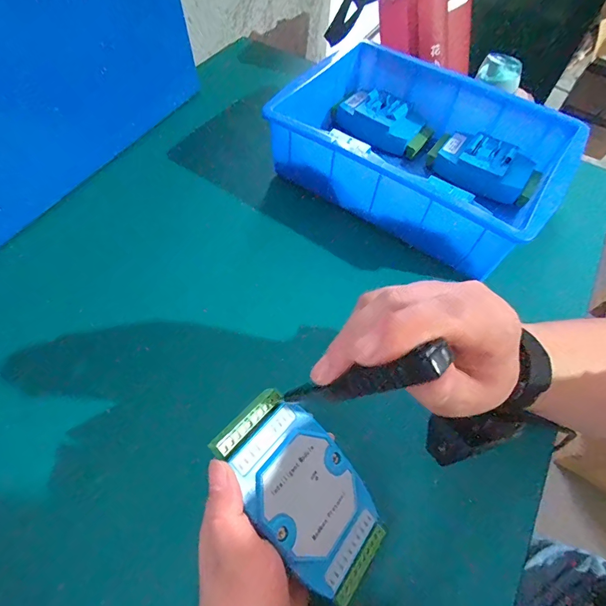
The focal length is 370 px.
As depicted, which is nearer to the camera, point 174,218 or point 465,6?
point 174,218

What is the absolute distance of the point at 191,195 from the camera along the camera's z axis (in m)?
0.45

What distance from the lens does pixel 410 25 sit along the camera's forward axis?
48.4 centimetres

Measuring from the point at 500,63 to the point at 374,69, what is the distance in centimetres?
25.1

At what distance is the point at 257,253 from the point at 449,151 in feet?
0.85

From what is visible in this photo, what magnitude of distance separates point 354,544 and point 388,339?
6.40 inches

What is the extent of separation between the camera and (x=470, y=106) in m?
0.44

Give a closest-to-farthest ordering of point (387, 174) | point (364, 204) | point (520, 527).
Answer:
point (520, 527) → point (387, 174) → point (364, 204)

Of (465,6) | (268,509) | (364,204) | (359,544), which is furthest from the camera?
(465,6)

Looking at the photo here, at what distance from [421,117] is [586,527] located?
112.1cm

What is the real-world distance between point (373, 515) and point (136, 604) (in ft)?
1.04

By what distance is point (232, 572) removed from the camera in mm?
187

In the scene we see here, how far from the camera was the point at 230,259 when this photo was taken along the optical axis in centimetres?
46.6

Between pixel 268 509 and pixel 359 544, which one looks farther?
pixel 359 544

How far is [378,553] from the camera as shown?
0.804ft

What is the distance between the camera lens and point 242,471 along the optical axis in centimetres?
21.0

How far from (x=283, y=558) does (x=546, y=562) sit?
0.38 meters

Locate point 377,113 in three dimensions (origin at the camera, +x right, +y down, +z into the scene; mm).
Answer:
(92, -234, 459)

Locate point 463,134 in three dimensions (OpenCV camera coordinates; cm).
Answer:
(19.6, -20.6, 45.7)

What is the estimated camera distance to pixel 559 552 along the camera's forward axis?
1.404 ft

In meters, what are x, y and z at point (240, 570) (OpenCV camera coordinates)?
(-0.031, 0.134, 0.186)

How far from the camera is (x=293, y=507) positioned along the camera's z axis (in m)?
0.22

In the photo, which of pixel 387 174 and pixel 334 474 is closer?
pixel 334 474
